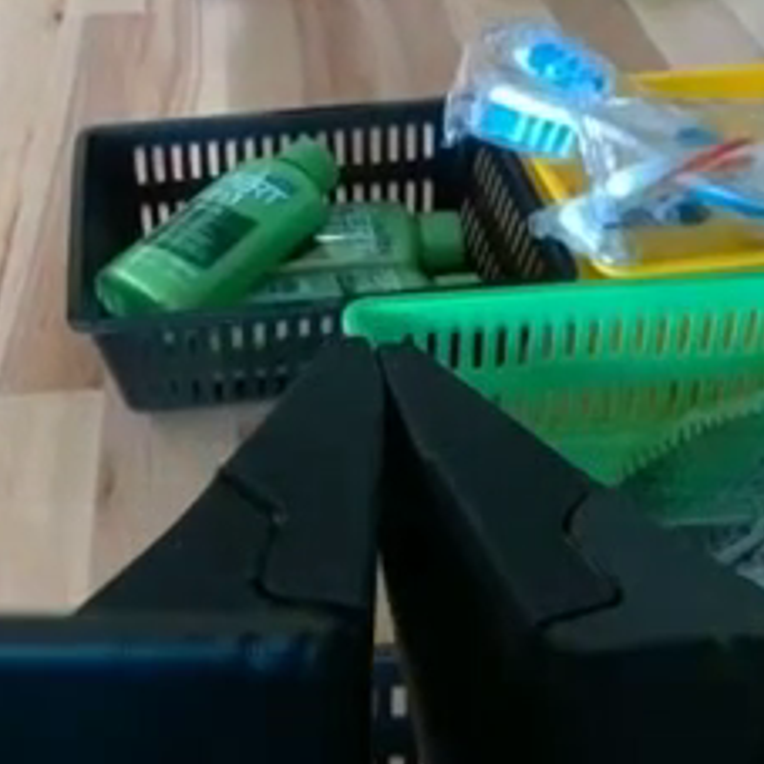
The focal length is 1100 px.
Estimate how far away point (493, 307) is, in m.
0.32
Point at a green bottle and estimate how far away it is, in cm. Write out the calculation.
Position in the image: (193, 264)
Endpoints: (195, 200), (255, 277)
Size in the image = sqrt((255 - 195)**2 + (277 - 200)**2) = 98 px
Actual size ~ 3.3 cm
Distance from the camera = focal length * actual size / size in the image = 1100 * 3.3 / 98 = 37.0 cm
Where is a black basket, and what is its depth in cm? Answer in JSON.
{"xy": [210, 358], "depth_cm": 35.0}
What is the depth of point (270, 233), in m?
0.37
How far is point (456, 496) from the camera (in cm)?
7.4
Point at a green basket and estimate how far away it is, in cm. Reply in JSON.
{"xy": [597, 358], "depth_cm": 33.6}
